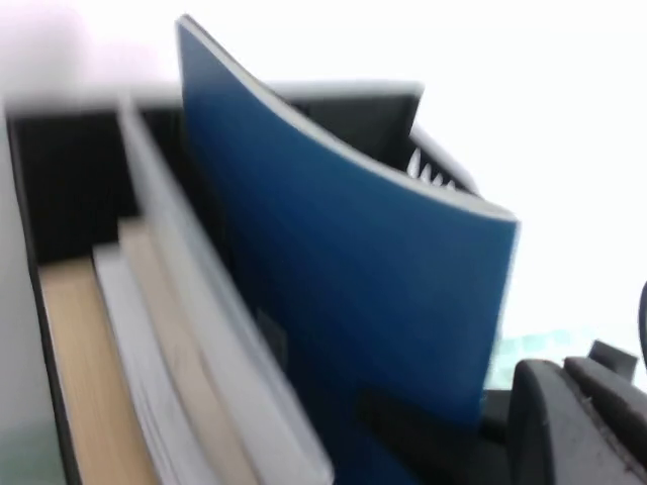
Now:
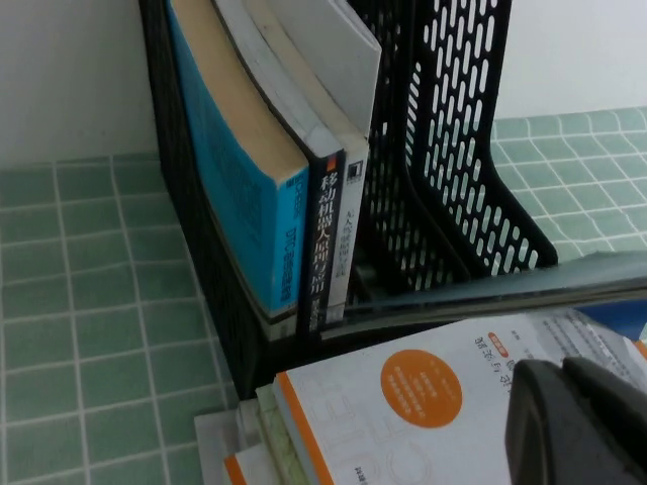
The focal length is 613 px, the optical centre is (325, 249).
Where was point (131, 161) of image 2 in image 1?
[19, 431]
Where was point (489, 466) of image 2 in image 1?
out of view
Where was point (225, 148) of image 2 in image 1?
out of view
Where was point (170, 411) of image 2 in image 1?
out of view
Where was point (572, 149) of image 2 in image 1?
hidden
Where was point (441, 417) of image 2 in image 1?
out of view
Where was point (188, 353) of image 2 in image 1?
out of view
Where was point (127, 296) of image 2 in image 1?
out of view
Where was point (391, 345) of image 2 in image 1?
out of view
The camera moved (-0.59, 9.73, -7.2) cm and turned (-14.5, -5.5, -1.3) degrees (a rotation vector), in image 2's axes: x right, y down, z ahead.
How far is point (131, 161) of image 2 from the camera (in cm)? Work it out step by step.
Match in image 1: (19, 431)
Lens distortion: small
Corrected for the turn = (19, 431) rotated by (14.5, 5.5, 1.3) degrees = (98, 261)
Disparity in y = 261 - 161 = 100 px
Pixels from centre = 261 - 249 = 12 px
Depth = (focal length × move down - pixels from centre × move ahead) / disparity = (613 × 9.73 - 12 × (-7.2)) / 100 = (5964.49 - (-86.4)) / 100 = 6050.89 / 100 = 60.5 cm
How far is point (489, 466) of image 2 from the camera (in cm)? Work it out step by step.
Match in image 1: out of view, so can't triangulate
Depth by eye ≈ 35.0 cm
